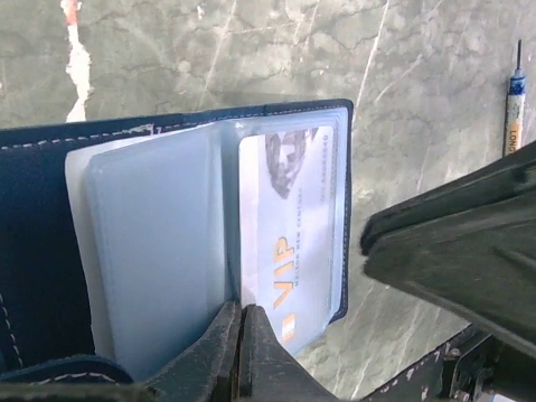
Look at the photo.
1. Distance between end-effector fingertips and the syringe located at (513, 104)? Answer in mm. Reply in plain English.
It measures 274 mm.
2. how far to the white card located at (293, 216) from the fingertips
Answer in mm. Reply in plain English.
About 37 mm from the white card located at (293, 216).
